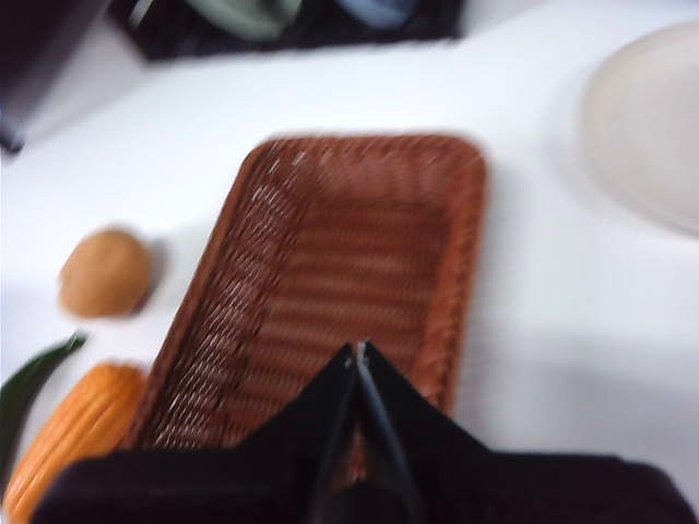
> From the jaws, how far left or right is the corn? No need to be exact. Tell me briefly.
Probably 7 in to the left.
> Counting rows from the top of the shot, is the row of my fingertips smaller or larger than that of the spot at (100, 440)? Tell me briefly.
The row number is smaller for the fingertips.
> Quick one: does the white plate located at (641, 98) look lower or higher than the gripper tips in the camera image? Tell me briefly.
The white plate located at (641, 98) is higher in the camera image.
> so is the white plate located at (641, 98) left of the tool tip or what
Nope
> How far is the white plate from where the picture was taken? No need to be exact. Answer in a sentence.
It's roughly 15 in from the lens.
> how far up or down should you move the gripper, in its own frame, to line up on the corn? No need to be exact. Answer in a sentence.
Moving 6 in down aligns it.
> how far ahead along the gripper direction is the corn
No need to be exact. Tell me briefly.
7 in along the approach axis.
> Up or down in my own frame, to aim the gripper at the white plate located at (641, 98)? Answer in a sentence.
You'd move up.
